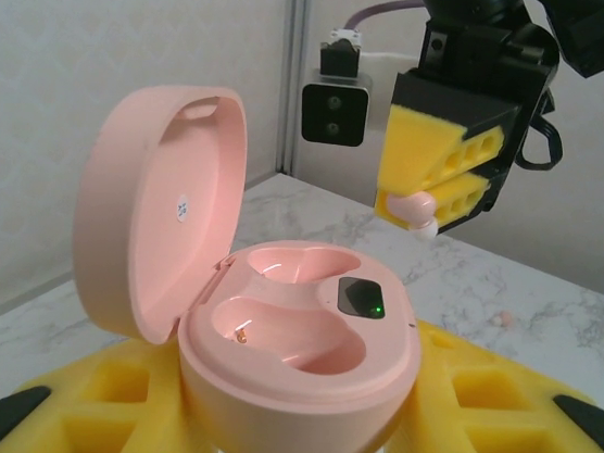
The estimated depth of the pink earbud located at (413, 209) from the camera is 18.0 cm.
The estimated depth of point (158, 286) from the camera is 7.4 cm.
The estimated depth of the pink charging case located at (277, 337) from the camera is 7.2 cm.
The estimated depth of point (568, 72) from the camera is 59.3 cm.
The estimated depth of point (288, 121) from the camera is 86.8 cm.
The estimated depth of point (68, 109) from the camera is 48.9 cm.
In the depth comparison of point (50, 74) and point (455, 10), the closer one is point (455, 10).
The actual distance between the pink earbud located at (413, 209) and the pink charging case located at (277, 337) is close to 12.2 cm.
